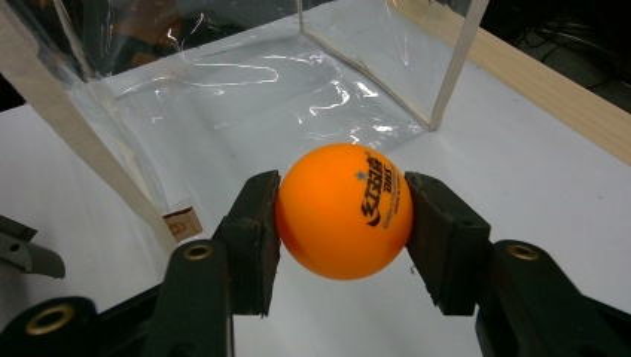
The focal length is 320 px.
How far back from the lens is the orange ball? -> Around 0.07 metres
What's the orange ball's width? -> Around 0.03 metres
